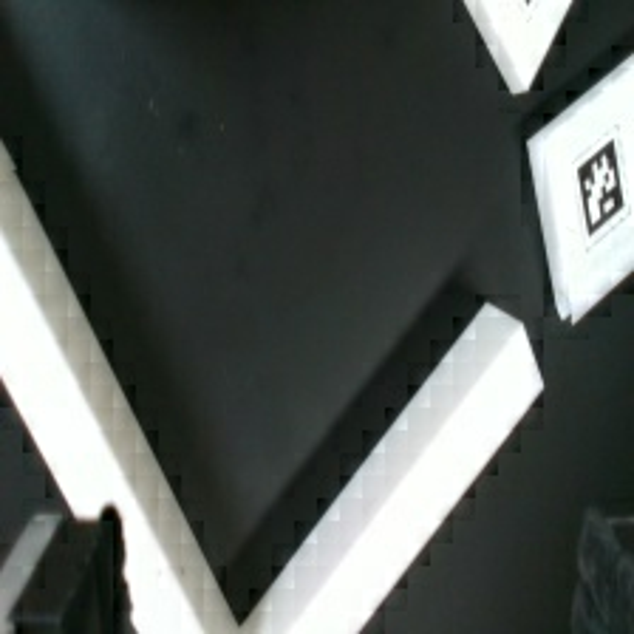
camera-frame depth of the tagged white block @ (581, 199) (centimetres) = 21
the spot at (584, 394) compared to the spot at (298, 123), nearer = spot at (298, 123)
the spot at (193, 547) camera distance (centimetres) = 20
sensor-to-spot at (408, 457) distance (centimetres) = 20
